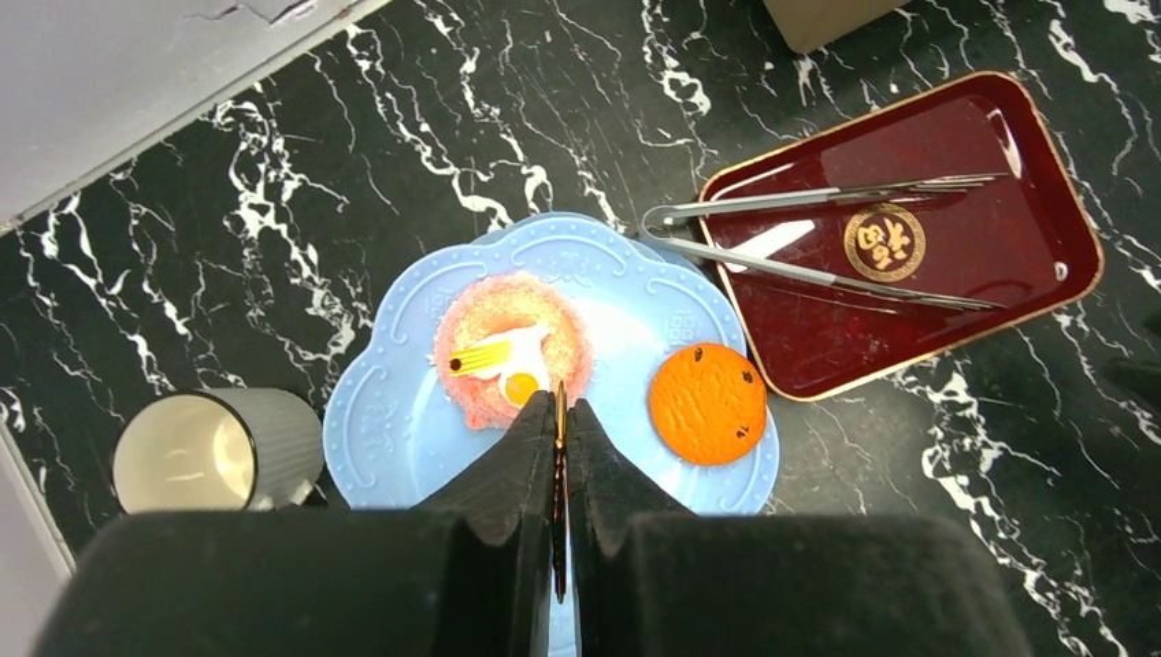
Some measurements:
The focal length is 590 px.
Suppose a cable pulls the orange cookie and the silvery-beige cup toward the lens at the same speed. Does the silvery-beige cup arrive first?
No.
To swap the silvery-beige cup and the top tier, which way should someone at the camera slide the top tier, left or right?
Left.
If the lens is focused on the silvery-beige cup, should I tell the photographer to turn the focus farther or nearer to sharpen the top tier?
Nearer.
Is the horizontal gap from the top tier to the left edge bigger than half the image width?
No.
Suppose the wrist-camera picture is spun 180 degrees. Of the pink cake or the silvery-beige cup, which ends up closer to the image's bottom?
The pink cake.
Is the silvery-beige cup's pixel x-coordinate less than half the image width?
Yes.
